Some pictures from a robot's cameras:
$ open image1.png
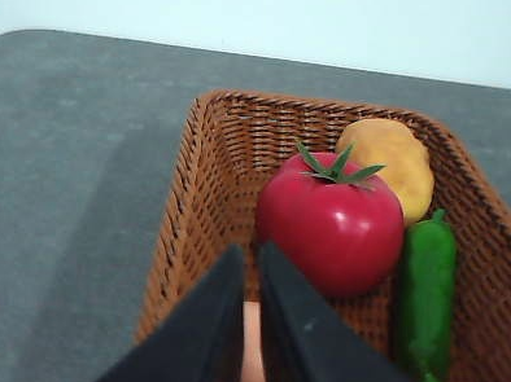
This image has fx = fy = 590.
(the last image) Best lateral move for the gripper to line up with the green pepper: right.
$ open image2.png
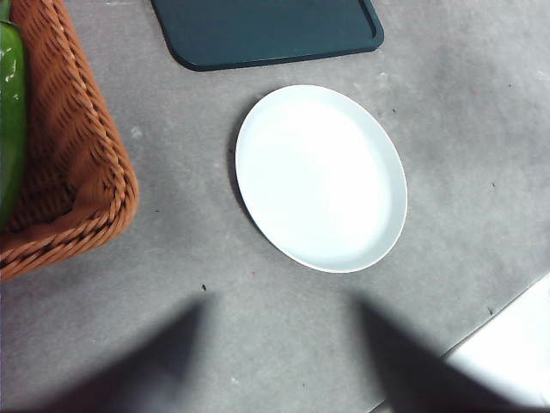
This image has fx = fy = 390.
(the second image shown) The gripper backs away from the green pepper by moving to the right.
